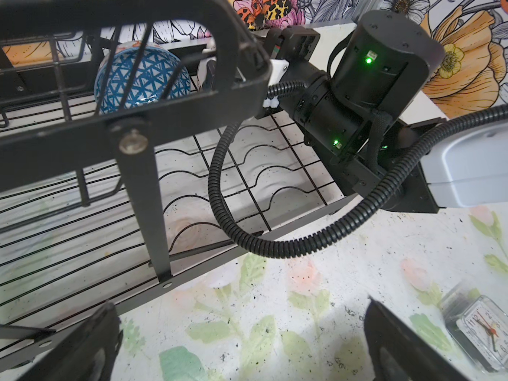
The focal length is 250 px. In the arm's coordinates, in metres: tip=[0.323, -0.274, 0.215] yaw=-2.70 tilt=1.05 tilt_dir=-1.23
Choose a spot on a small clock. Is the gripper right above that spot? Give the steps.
Small clock: pixel (487, 336)
Going straight down, the gripper lands at: (208, 339)
Offset right in the image ≈ 0.317 m
Offset up in the image ≈ -0.001 m
Image right, in the arm's axes = (cos(yaw), sin(yaw)) = (cos(-2.70), sin(-2.70)) = (-0.904, -0.427)
Image up, in the arm's axes = (-sin(yaw), cos(yaw)) = (0.427, -0.904)
Move = offset right × image right + offset up × image up = 0.317 × (-0.904, -0.427) + (-0.001) × (0.427, -0.904) = (-0.287, -0.134) m
Target = tip + move = (0.323, -0.274) + (-0.287, -0.134) = (0.036, -0.408) m
Distance to move = √((-0.287)² + (-0.134)²) = 0.317 m
Lined up (within 0.02 m)? 0.317 ≥ 0.02, so no
